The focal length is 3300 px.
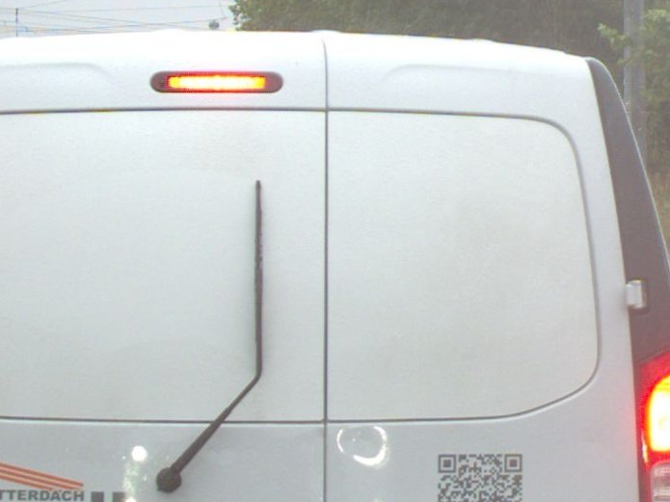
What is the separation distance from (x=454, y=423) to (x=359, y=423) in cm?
17

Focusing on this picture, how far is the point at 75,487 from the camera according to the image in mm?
5802

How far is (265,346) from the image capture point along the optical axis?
5.76 metres

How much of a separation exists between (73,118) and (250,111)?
2.25 feet

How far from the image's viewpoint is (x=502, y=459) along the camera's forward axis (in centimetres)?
581

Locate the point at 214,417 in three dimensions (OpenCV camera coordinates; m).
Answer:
(-0.21, 0.29, 5.79)

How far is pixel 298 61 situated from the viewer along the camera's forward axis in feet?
19.3

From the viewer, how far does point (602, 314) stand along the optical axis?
5.82 metres

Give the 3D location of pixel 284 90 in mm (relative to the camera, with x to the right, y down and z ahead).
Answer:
(-89, -284, 5872)

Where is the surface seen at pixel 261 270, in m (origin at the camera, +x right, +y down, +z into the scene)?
(-0.13, 0.03, 5.80)

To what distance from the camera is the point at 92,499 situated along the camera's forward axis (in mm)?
5791

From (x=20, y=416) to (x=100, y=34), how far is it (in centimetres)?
68

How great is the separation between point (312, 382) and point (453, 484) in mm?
304

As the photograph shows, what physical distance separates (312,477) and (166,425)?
10.7 inches

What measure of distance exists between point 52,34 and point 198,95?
28cm

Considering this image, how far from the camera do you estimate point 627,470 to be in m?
5.81

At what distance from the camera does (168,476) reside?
577 cm

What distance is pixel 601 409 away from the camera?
5804 mm
